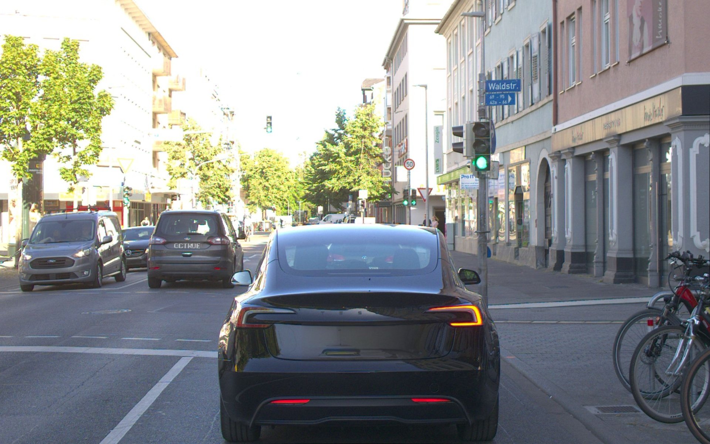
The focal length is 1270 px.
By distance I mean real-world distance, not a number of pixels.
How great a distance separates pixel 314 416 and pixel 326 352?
0.38m

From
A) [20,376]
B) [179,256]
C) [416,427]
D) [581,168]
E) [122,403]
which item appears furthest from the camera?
[581,168]

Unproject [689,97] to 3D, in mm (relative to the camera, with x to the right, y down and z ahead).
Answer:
(6092, -2158, 22942)

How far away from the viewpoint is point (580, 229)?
3273cm

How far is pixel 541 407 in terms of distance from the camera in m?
10.1

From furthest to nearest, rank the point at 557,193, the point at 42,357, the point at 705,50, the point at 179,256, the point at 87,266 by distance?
the point at 557,193
the point at 87,266
the point at 179,256
the point at 705,50
the point at 42,357

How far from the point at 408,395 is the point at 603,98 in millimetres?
24050

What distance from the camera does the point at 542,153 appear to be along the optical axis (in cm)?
3932

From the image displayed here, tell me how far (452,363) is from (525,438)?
157 cm

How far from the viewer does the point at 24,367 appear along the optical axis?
12773mm

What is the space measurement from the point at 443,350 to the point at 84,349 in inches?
304

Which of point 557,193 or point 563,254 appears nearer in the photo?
point 563,254

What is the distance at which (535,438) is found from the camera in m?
8.85

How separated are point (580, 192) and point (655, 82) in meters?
7.43

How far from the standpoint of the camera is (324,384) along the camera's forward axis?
744cm

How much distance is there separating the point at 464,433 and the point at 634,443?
1586 millimetres

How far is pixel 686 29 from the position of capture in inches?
919

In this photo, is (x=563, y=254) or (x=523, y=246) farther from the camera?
(x=523, y=246)

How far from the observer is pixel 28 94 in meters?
39.2

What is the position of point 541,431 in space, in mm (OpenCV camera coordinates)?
(1343, 1518, 9032)

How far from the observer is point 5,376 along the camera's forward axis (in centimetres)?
1206

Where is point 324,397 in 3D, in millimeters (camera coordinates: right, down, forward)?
(-167, 1045, 7396)

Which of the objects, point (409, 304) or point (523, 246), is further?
point (523, 246)
